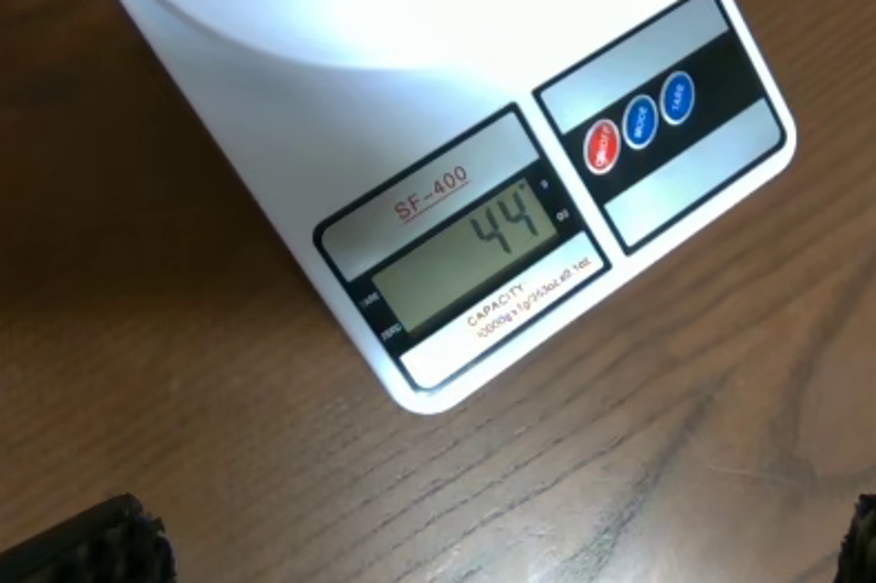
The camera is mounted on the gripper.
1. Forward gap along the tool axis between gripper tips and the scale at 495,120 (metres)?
I'd say 0.127 metres.
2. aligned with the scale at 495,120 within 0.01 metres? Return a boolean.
false
